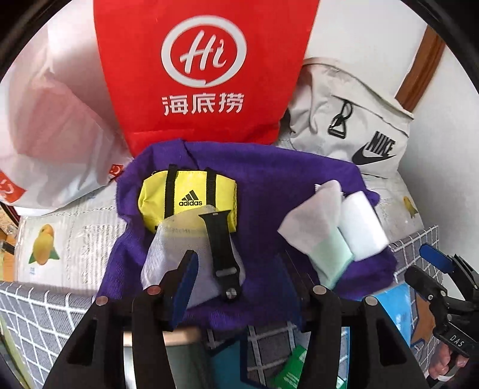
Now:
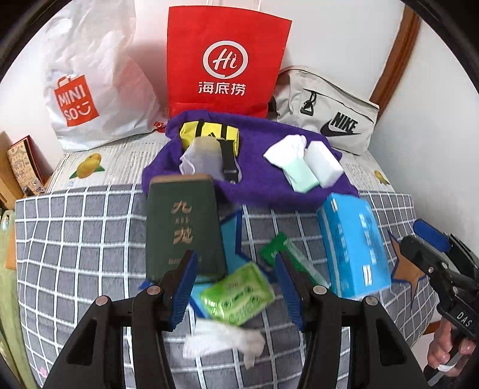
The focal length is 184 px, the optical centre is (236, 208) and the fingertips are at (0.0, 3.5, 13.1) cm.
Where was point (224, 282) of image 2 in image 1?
out of view
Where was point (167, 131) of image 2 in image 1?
[119, 201]
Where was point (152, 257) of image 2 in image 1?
out of view
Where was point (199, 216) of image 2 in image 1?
out of view
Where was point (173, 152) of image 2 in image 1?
[133, 245]
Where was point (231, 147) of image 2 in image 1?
[225, 220]
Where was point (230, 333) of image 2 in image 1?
out of view
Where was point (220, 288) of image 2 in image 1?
out of view
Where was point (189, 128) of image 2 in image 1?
[152, 189]
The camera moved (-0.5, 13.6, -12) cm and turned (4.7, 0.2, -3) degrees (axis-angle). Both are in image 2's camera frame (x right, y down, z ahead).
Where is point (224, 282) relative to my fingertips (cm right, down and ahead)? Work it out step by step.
Match in image 1: out of view, so can't triangulate
Estimated depth ≈ 18.6 cm
Right of the camera ≈ -1.3 cm
Down from the camera ≈ 7.9 cm
From the fingertips = (right, down, depth) − fingertips = (-1.3, 7.9, 18.6) − (0.0, 3.5, 13.1) = (-1.3, 4.4, 5.5) cm
Would closing now pinch that exact spot? no
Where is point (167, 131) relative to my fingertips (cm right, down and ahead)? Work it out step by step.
Match in image 1: (119, 201)
Lens distortion: too large to triangulate
Estimated depth ≈ 28.6 cm
Right of the camera ≈ -12.1 cm
Down from the camera ≈ -13.4 cm
From the fingertips = (right, down, depth) − fingertips = (-12.1, -13.4, 28.6) − (0.0, 3.5, 13.1) = (-12.1, -16.9, 15.5) cm
Would closing now pinch that exact spot? no
